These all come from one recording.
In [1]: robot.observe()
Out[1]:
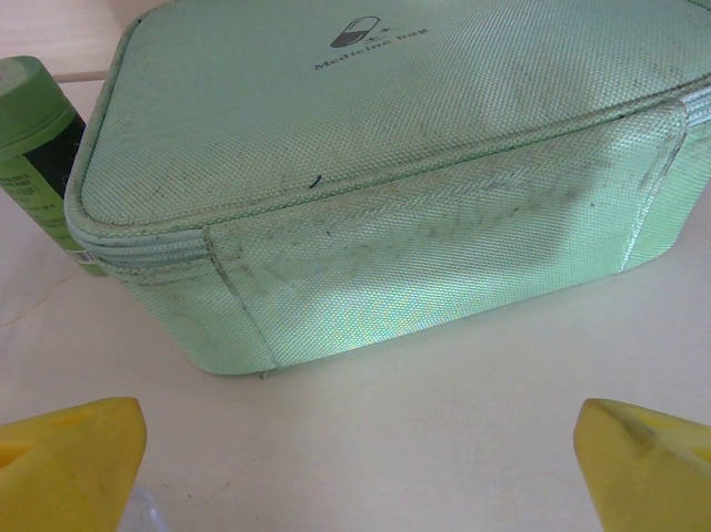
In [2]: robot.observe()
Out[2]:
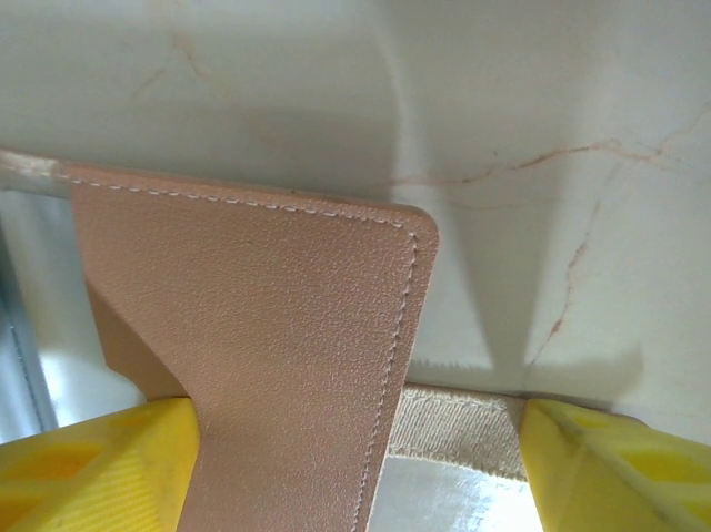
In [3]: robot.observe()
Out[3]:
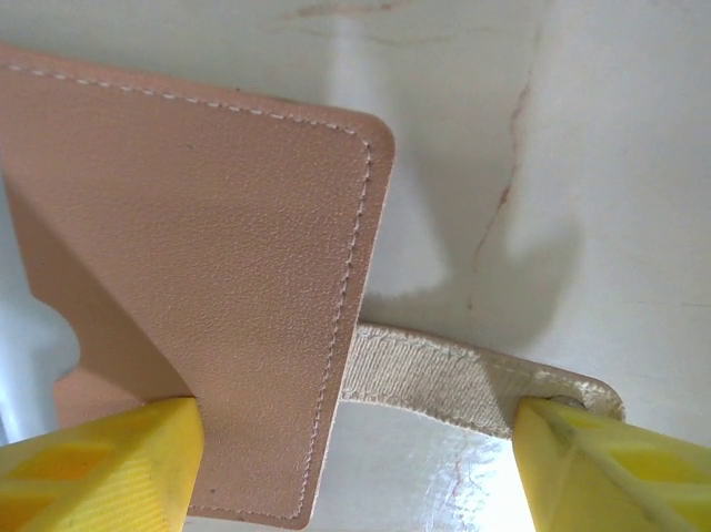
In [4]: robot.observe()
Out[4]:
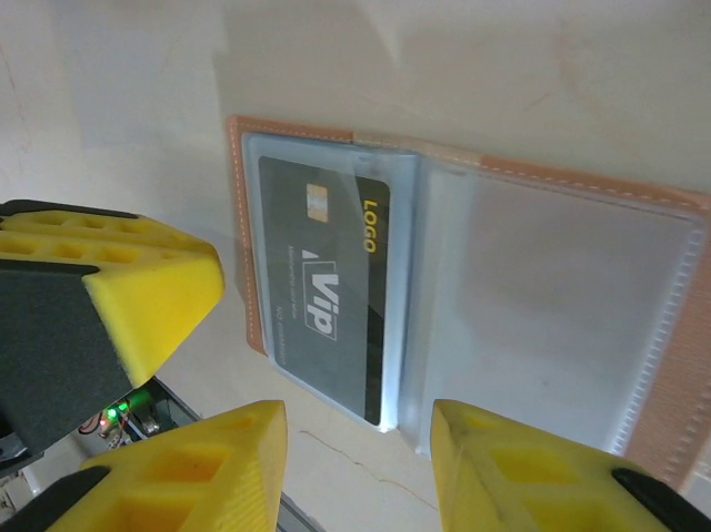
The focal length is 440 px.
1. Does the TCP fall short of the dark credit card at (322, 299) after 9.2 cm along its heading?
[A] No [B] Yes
A
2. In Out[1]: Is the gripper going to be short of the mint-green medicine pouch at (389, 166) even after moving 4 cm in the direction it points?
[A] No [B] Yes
B
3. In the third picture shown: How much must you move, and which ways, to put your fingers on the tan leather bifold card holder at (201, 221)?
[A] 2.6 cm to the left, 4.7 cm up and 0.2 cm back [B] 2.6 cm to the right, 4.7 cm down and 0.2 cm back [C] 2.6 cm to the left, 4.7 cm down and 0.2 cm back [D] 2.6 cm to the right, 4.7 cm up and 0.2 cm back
A
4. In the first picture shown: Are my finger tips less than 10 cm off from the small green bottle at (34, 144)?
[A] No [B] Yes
A
